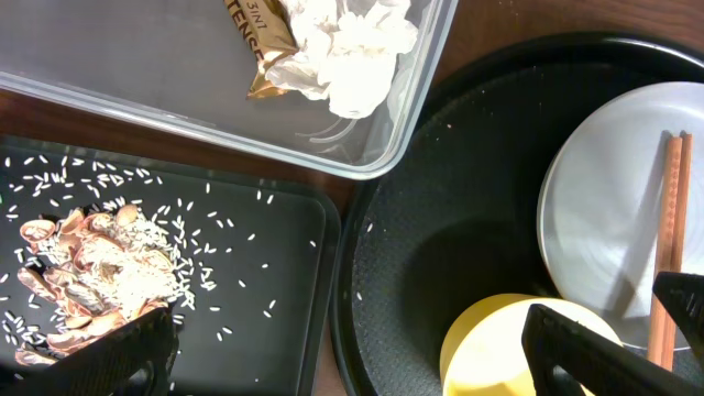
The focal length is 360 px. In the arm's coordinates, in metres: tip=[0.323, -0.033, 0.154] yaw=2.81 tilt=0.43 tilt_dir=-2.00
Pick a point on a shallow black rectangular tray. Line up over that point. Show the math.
Shallow black rectangular tray: at (262, 362)
Going straight down, the gripper lands at: (341, 241)
Gap right in the image ~ -0.057 m
Gap up in the image ~ -0.089 m
Image right, in the arm's axes = (cos(yaw), sin(yaw)) = (cos(2.81), sin(2.81)) = (-0.946, 0.326)
Image up, in the arm's axes = (-sin(yaw), cos(yaw)) = (-0.326, -0.946)
Move = gap right * image right + gap up * image up = -0.057 * (-0.946, 0.326) + (-0.089) * (-0.326, -0.946) = (0.083, 0.066) m
New position = tip + move = (0.323, -0.033) + (0.083, 0.066) = (0.406, 0.033) m
Distance to move = sqrt(0.083**2 + 0.066**2) = 0.106 m
Lined up to begin with (within 0.02 m)? 0.106 >= 0.02, so no
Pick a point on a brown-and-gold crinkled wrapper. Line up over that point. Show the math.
Brown-and-gold crinkled wrapper: at (270, 37)
Going straight down, the gripper lands at: (341, 241)
Gap right in the image ~ -0.044 m
Gap up in the image ~ 0.128 m
Image right, in the arm's axes = (cos(yaw), sin(yaw)) = (cos(2.81), sin(2.81)) = (-0.946, 0.326)
Image up, in the arm's axes = (-sin(yaw), cos(yaw)) = (-0.326, -0.946)
Move = gap right * image right + gap up * image up = -0.044 * (-0.946, 0.326) + 0.128 * (-0.326, -0.946) = (0.000, -0.135) m
New position = tip + move = (0.323, -0.033) + (0.000, -0.135) = (0.323, -0.168) m
Distance to move = sqrt(0.000**2 + (-0.135)**2) = 0.135 m
Lined up to begin with (within 0.02 m)? 0.135 >= 0.02, so no
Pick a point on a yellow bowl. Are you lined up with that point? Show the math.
Yellow bowl: at (482, 358)
Going straight down, the gripper lands at: (341, 241)
Gap right in the image ~ 0.104 m
Gap up in the image ~ -0.086 m
Image right, in the arm's axes = (cos(yaw), sin(yaw)) = (cos(2.81), sin(2.81)) = (-0.946, 0.326)
Image up, in the arm's axes = (-sin(yaw), cos(yaw)) = (-0.326, -0.946)
Move = gap right * image right + gap up * image up = 0.104 * (-0.946, 0.326) + (-0.086) * (-0.326, -0.946) = (-0.070, 0.115) m
New position = tip + move = (0.323, -0.033) + (-0.070, 0.115) = (0.253, 0.082) m
Distance to move = sqrt((-0.070)**2 + 0.115**2) = 0.135 m
Lined up (within 0.02 m)? 0.135 >= 0.02, so no
